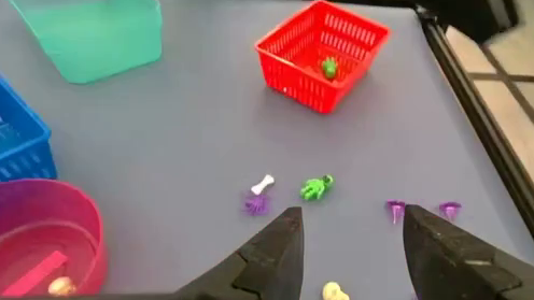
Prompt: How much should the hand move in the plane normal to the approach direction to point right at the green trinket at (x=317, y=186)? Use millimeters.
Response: left: 11, then down: 81

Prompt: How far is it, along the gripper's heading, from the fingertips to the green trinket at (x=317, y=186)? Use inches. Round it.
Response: 9

